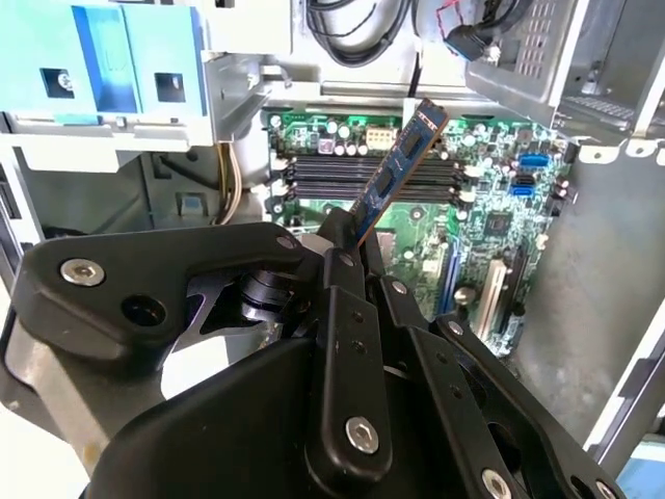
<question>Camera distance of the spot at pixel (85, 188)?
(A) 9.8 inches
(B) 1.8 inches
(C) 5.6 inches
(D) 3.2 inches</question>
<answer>A</answer>
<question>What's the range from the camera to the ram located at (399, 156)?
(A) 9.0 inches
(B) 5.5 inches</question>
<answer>B</answer>
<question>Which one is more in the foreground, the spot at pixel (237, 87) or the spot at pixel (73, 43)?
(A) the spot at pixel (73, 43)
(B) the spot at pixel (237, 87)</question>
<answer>A</answer>
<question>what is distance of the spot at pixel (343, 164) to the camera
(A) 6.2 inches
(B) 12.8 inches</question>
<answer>B</answer>
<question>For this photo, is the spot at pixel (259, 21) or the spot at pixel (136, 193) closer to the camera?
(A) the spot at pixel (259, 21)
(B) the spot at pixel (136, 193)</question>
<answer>A</answer>
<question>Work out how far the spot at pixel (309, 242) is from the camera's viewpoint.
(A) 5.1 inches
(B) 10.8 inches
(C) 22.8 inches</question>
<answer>A</answer>
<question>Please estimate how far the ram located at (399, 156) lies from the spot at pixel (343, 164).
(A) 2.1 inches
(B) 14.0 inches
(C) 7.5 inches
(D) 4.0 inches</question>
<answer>C</answer>
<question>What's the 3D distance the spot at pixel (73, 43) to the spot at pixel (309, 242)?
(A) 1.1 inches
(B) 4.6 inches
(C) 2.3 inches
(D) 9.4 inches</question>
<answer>B</answer>
